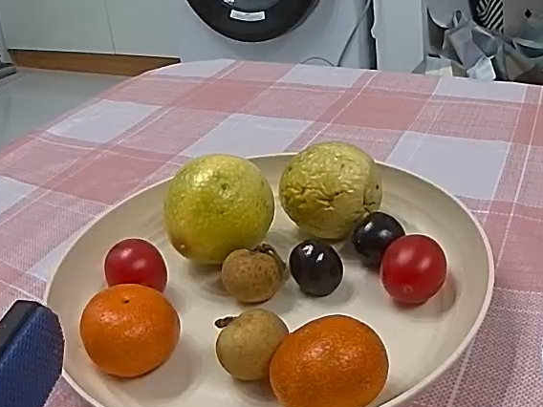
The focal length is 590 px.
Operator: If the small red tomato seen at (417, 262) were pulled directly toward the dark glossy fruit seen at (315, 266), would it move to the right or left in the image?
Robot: Left.
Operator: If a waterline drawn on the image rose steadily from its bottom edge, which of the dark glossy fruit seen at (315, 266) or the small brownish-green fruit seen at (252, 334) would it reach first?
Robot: The small brownish-green fruit.
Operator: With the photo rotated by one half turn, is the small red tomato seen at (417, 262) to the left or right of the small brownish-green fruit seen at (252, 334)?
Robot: Left.
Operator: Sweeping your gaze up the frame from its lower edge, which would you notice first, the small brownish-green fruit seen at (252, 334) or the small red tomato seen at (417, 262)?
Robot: The small brownish-green fruit.
